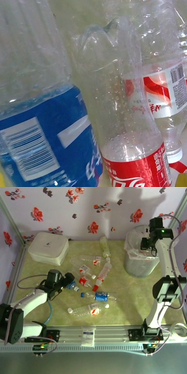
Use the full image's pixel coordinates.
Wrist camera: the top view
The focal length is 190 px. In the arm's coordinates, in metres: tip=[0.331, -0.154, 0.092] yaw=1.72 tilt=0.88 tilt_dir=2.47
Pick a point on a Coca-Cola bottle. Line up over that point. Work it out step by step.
Coca-Cola bottle: pixel (134, 174)
Where the gripper would land: (70, 164)
Error right in the image ≈ 0.076 m
Error up in the image ≈ -0.021 m
Image right, in the arm's axes = (cos(yaw), sin(yaw)) = (cos(1.72), sin(1.72)) = (-0.149, 0.989)
Image up, in the arm's axes = (-sin(yaw), cos(yaw)) = (-0.989, -0.149)
Move = error right × image right + error up × image up = 0.076 × (-0.149, 0.989) + (-0.021) × (-0.989, -0.149) = (0.009, 0.078) m
Goal = tip + move = (0.331, -0.154) + (0.009, 0.078) = (0.340, -0.076) m
Distance to move = √(0.009² + 0.078²) = 0.079 m
Lined up to begin with (within 0.02 m)? 0.079 ≥ 0.02, so no
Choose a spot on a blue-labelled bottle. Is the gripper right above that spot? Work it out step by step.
Blue-labelled bottle: pixel (38, 146)
Where the gripper would land: (70, 164)
Error right in the image ≈ -0.018 m
Error up in the image ≈ 0.012 m
Image right, in the arm's axes = (cos(yaw), sin(yaw)) = (cos(1.72), sin(1.72)) = (-0.149, 0.989)
Image up, in the arm's axes = (-sin(yaw), cos(yaw)) = (-0.989, -0.149)
Move = error right × image right + error up × image up = -0.018 × (-0.149, 0.989) + 0.012 × (-0.989, -0.149) = (-0.009, -0.020) m
Goal = tip + move = (0.331, -0.154) + (-0.009, -0.020) = (0.322, -0.174) m
Distance to move = √((-0.009)² + (-0.020)²) = 0.022 m
Lined up (within 0.02 m)? 0.022 ≥ 0.02, so no
